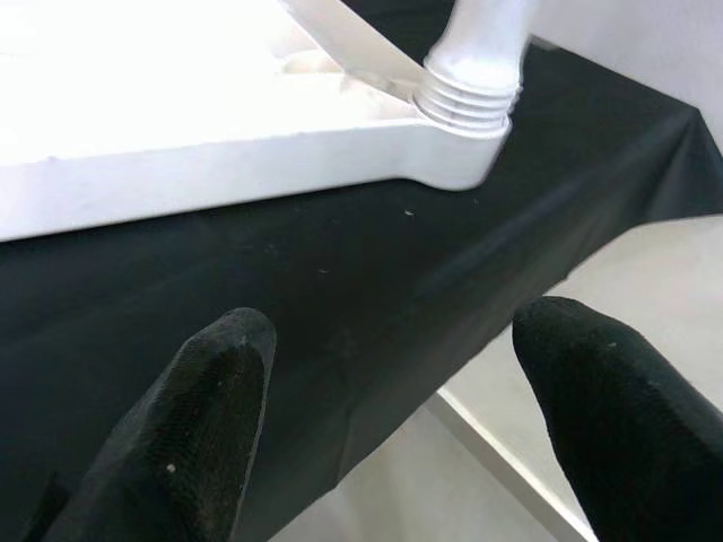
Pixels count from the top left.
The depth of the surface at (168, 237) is 243 mm.
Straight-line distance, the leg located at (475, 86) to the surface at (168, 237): 179 mm.
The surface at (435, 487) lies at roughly 837 mm from the camera.
